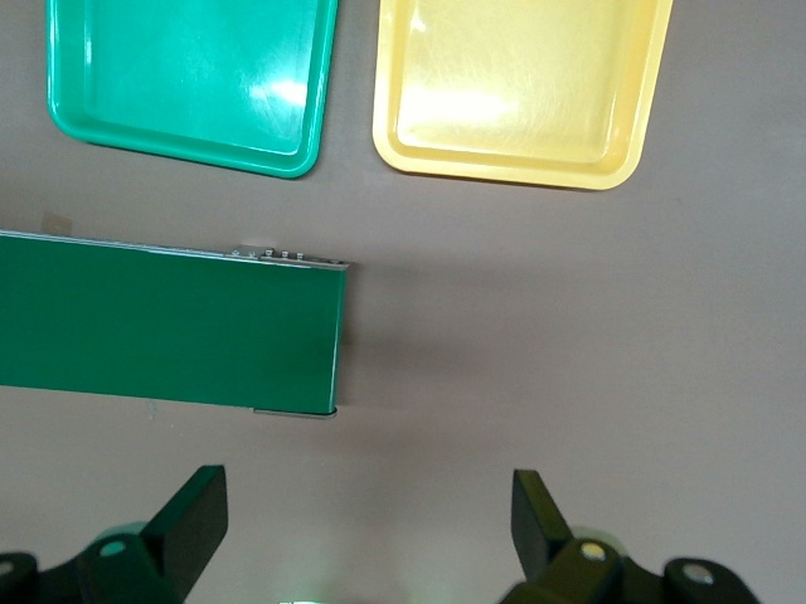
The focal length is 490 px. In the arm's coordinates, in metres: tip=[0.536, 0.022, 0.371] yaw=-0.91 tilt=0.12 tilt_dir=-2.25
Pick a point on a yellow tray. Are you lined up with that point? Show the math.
Yellow tray: at (522, 91)
Where the gripper would land: (383, 279)
Error right in the image: about 0.142 m
Error up in the image: about 0.190 m
Image right, in the arm's axes = (cos(yaw), sin(yaw)) = (cos(-0.91), sin(-0.91)) = (0.614, -0.790)
Image up, in the arm's axes = (-sin(yaw), cos(yaw)) = (0.790, 0.614)
Move = error right * image right + error up * image up = 0.142 * (0.614, -0.790) + 0.190 * (0.790, 0.614) = (0.237, 0.004) m
Target = tip + move = (0.536, 0.022) + (0.237, 0.004) = (0.773, 0.026) m
Length of the move = sqrt(0.237^2 + 0.004^2) = 0.237 m
Lined up (within 0.02 m)? 0.237 >= 0.02, so no
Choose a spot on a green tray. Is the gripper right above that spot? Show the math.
Green tray: at (217, 82)
Where the gripper would land: (383, 279)
Error right in the image: about -0.158 m
Error up in the image: about 0.200 m
Image right, in the arm's axes = (cos(yaw), sin(yaw)) = (cos(-0.91), sin(-0.91)) = (0.614, -0.790)
Image up, in the arm's axes = (-sin(yaw), cos(yaw)) = (0.790, 0.614)
Move = error right * image right + error up * image up = -0.158 * (0.614, -0.790) + 0.200 * (0.790, 0.614) = (0.061, 0.248) m
Target = tip + move = (0.536, 0.022) + (0.061, 0.248) = (0.597, 0.270) m
Length of the move = sqrt(0.061^2 + 0.248^2) = 0.255 m
Lined up (within 0.02 m)? 0.255 >= 0.02, so no
